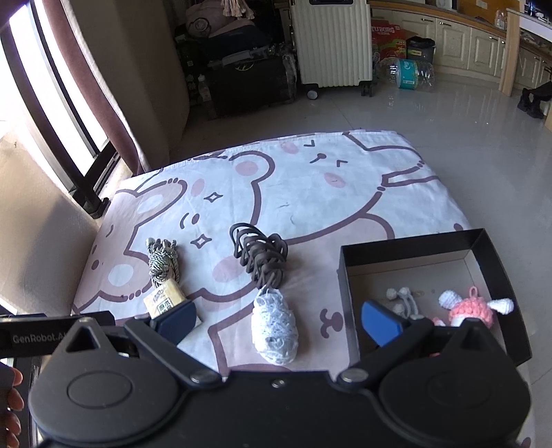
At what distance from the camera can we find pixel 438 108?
0.95 metres

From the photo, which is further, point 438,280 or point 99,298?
point 99,298

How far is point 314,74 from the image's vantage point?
1014mm

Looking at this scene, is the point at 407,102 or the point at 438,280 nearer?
the point at 438,280

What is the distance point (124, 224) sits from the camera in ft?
1.56

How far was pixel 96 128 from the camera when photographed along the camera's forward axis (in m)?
0.64

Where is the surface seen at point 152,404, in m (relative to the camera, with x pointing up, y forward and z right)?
(-0.036, 0.042, -0.028)

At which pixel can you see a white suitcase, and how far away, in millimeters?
(333, 43), 878 millimeters

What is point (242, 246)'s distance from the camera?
1.098 feet

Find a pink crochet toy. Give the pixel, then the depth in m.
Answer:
(471, 310), 0.212 m

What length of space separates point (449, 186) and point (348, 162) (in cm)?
40.2

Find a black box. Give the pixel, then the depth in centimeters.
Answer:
[348, 255], 28.0 centimeters

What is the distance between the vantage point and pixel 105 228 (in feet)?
1.59

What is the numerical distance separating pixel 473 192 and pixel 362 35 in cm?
82.0

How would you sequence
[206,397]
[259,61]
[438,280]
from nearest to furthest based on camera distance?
[206,397] < [438,280] < [259,61]

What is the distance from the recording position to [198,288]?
13.65 inches

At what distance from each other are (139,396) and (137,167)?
75.7 cm

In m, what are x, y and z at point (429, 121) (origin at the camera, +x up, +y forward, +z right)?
(0.495, 0.871, 0.629)

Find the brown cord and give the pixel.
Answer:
(261, 257)

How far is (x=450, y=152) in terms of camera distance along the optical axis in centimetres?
73.3

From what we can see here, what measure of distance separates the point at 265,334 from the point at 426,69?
1.48m
